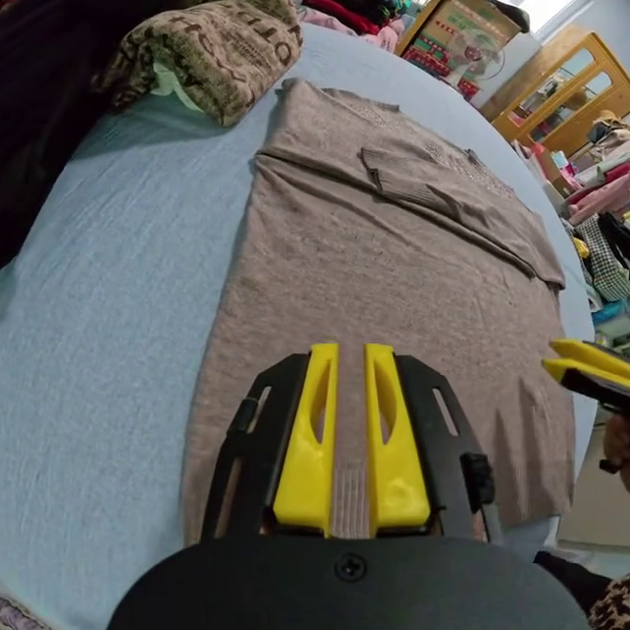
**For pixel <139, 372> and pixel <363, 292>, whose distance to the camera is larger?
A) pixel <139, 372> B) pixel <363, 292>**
B

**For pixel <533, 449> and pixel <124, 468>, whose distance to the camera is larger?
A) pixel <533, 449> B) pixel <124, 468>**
A

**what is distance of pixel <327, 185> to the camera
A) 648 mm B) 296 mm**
B

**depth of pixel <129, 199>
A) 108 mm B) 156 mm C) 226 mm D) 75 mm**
C

